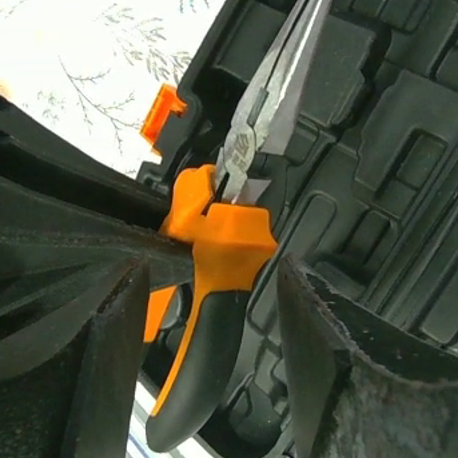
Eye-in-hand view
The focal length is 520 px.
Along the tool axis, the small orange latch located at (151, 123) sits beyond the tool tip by 161 mm.
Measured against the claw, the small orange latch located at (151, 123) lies left.
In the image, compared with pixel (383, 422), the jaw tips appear higher.
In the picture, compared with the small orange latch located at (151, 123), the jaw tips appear lower.
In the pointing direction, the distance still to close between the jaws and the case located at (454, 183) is 58 mm.
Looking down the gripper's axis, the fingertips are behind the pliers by 10 mm.
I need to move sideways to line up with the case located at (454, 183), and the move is 97 mm right.
